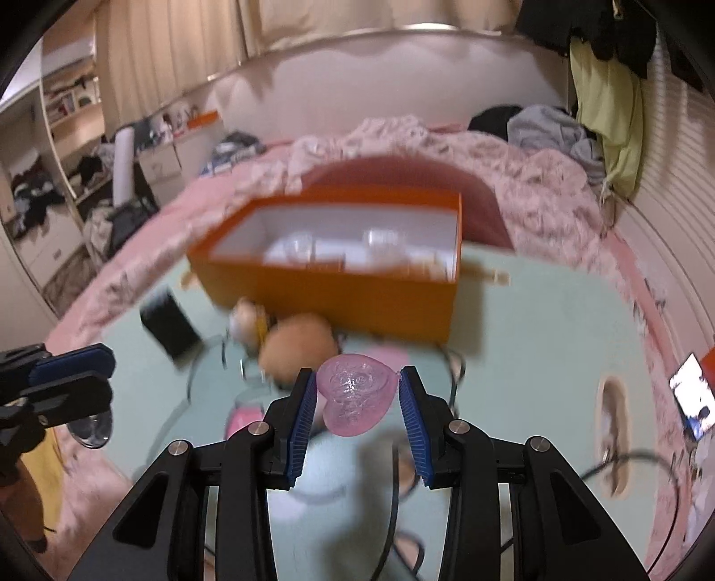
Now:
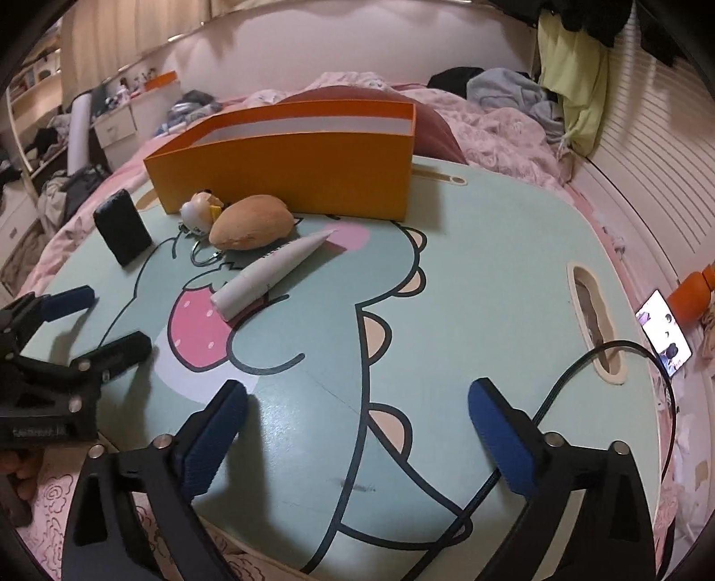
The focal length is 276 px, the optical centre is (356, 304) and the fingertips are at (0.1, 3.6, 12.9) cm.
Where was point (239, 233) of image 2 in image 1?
[287, 369]
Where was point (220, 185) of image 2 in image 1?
[264, 290]
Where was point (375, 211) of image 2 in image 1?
[418, 333]
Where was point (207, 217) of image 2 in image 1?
[255, 337]
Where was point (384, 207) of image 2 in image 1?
[428, 331]
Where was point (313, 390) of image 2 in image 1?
[350, 524]
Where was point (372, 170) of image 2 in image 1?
[415, 305]
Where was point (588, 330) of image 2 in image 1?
[606, 446]
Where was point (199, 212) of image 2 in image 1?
[247, 332]
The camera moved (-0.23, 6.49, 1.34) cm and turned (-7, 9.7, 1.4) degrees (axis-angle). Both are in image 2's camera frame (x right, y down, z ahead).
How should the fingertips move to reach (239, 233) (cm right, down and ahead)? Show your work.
In image 1: (287, 369)
Lens distortion: too large to triangulate
Depth ≈ 14.9 cm
Right of the camera ≈ -6.9 cm
Down from the camera ≈ -4.2 cm
From the fingertips = (right, down, depth) - fingertips = (-6.9, -4.2, 14.9) - (0.1, 3.6, 12.9) = (-7.0, -7.8, 2.0) cm
Between the fingers? no
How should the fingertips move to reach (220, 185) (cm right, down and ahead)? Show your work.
In image 1: (264, 290)
Lens distortion: too large to triangulate
Depth ≈ 18.7 cm
Right of the camera ≈ -11.0 cm
Down from the camera ≈ -9.6 cm
From the fingertips = (right, down, depth) - fingertips = (-11.0, -9.6, 18.7) - (0.1, 3.6, 12.9) = (-11.1, -13.2, 5.8) cm
Between the fingers? no
